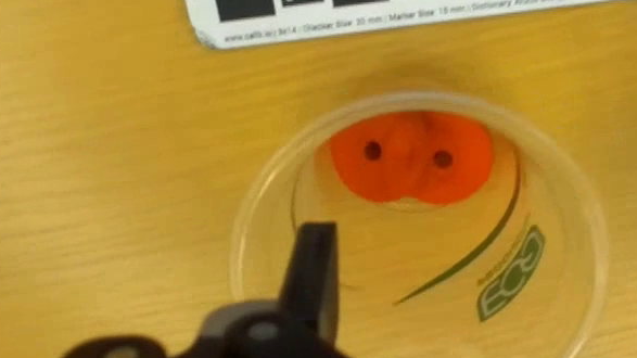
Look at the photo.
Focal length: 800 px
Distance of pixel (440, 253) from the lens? 31.6 cm
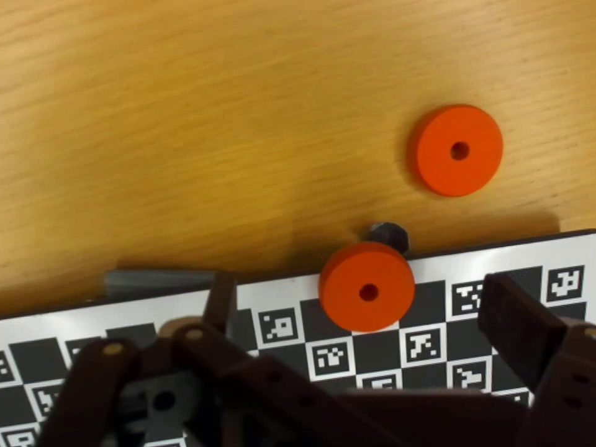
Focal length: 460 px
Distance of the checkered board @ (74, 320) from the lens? 17.9 cm
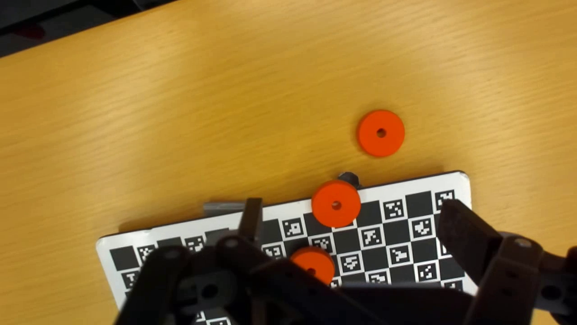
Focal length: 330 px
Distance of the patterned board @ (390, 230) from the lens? 26.3 cm
